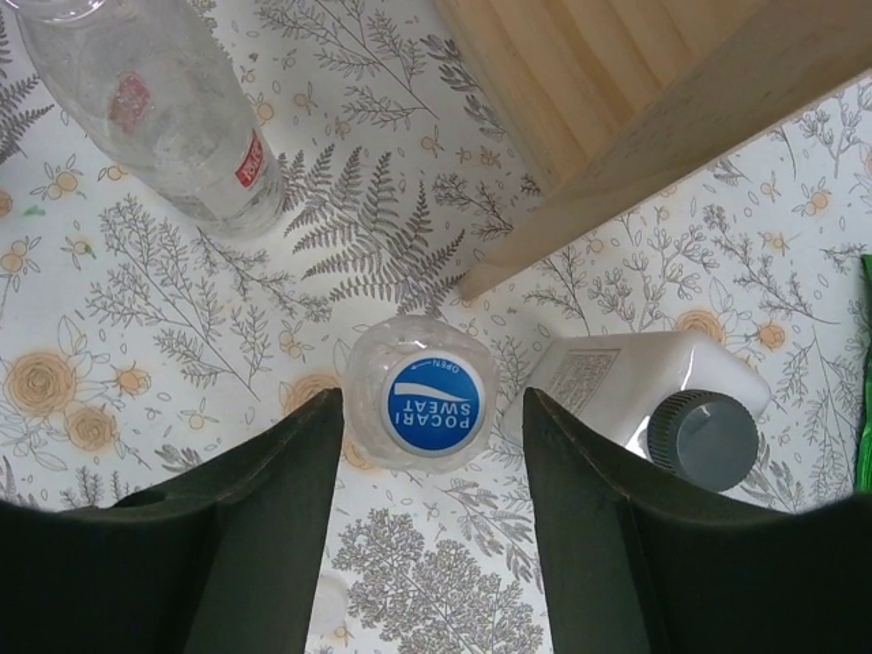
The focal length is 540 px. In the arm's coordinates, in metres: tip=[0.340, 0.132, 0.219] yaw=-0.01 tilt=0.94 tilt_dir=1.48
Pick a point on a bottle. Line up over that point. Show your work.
Bottle: pixel (138, 68)
Spot straight below the gripper: (431, 401)
Gap right in the image ≈ -0.091 m
Gap up in the image ≈ 0.104 m
Image right, in the arm's axes = (cos(yaw), sin(yaw)) = (cos(-0.01), sin(-0.01)) = (1.000, -0.010)
Image up, in the arm's axes = (-sin(yaw), cos(yaw)) = (0.010, 1.000)
Move = gap right * image right + gap up * image up = -0.091 * (1.000, -0.010) + 0.104 * (0.010, 1.000) = (-0.090, 0.105) m
New position = tip + move = (0.340, 0.132) + (-0.090, 0.105) = (0.250, 0.237) m
Length of the move = sqrt((-0.090)^2 + 0.105^2) = 0.138 m
Already lined up (within 0.02 m)? 0.138 >= 0.02, so no
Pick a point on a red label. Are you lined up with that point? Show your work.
Red label: pixel (250, 169)
Spot straight below the gripper: (431, 401)
Gap right in the image ≈ -0.077 m
Gap up in the image ≈ 0.105 m
Image right, in the arm's axes = (cos(yaw), sin(yaw)) = (cos(-0.01), sin(-0.01)) = (1.000, -0.010)
Image up, in the arm's axes = (-sin(yaw), cos(yaw)) = (0.010, 1.000)
Move = gap right * image right + gap up * image up = -0.077 * (1.000, -0.010) + 0.105 * (0.010, 1.000) = (-0.076, 0.106) m
New position = tip + move = (0.340, 0.132) + (-0.076, 0.106) = (0.264, 0.238) m
Length of the move = sqrt((-0.076)^2 + 0.106^2) = 0.130 m
Lined up (within 0.02 m)? 0.130 >= 0.02, so no
